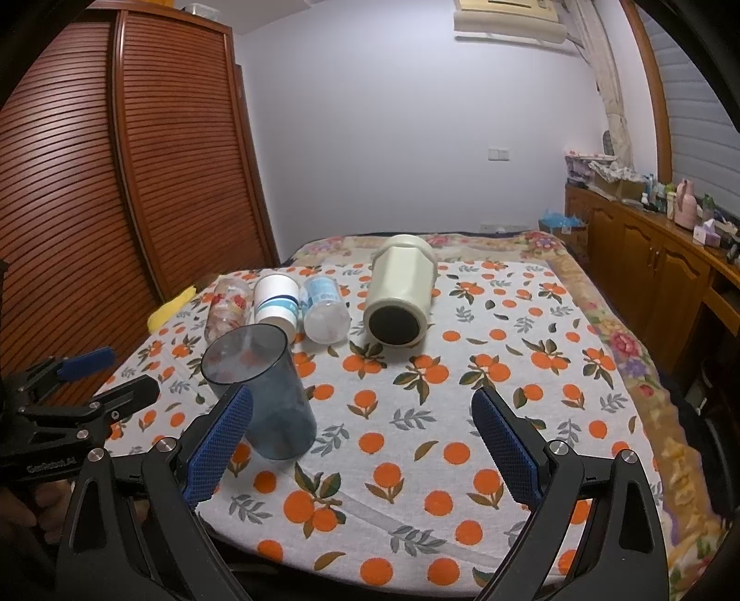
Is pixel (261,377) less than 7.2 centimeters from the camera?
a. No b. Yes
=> a. No
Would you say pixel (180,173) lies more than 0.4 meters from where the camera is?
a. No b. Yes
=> b. Yes
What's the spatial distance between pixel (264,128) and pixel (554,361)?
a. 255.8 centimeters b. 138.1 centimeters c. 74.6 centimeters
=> a. 255.8 centimeters
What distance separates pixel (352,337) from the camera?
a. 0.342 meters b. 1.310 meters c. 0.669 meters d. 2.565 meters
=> a. 0.342 meters
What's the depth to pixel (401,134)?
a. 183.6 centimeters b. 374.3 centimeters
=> a. 183.6 centimeters
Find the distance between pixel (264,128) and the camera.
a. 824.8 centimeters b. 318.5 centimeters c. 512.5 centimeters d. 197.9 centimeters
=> d. 197.9 centimeters
